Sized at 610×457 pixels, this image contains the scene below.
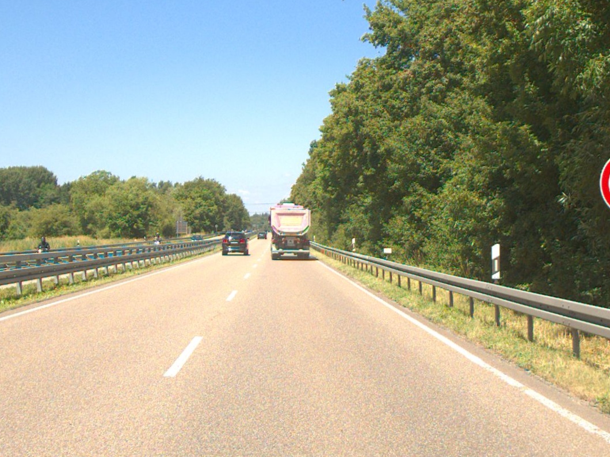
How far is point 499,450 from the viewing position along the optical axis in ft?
21.9

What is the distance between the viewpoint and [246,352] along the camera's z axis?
1211 centimetres

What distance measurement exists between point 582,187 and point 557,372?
188 inches

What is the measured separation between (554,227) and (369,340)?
6.89 meters

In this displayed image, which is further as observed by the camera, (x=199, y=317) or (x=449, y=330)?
(x=199, y=317)

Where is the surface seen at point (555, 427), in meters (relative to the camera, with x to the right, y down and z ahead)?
(2.03, 1.54, 7.56)

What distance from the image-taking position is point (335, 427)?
7.46 metres

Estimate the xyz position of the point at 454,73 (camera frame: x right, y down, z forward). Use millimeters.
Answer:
(6180, -6105, 38365)

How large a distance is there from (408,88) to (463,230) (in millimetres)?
19353

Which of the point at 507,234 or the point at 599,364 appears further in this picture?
the point at 507,234

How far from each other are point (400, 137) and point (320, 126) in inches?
1538

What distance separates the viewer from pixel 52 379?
9.74 metres

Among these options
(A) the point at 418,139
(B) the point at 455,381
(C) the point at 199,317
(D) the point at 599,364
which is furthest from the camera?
(A) the point at 418,139

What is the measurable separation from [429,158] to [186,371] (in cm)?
2809

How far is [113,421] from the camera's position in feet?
24.8

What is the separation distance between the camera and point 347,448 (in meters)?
6.72

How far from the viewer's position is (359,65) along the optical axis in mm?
49691

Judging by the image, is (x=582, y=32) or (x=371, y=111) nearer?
(x=582, y=32)

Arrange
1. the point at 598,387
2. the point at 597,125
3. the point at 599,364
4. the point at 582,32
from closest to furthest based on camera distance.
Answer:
the point at 598,387 < the point at 599,364 < the point at 582,32 < the point at 597,125

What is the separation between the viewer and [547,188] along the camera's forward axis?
60.0ft

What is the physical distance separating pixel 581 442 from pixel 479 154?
49.8 feet

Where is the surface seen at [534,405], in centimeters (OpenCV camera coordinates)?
(210, 155, 853)

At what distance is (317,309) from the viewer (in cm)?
1931
